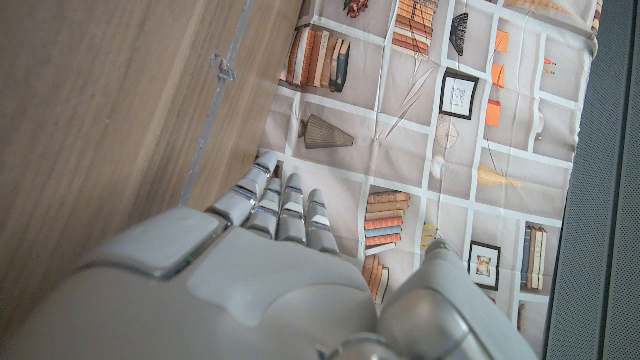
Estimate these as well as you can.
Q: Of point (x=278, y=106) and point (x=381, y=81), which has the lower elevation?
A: Point (x=278, y=106)
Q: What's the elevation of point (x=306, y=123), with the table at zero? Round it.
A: 9 cm
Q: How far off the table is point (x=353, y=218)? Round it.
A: 26 cm
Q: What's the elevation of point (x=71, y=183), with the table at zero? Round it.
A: 0 cm
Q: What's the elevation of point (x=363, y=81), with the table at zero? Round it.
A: 20 cm
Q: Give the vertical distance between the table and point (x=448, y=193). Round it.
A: 49 cm
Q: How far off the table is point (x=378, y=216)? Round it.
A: 33 cm
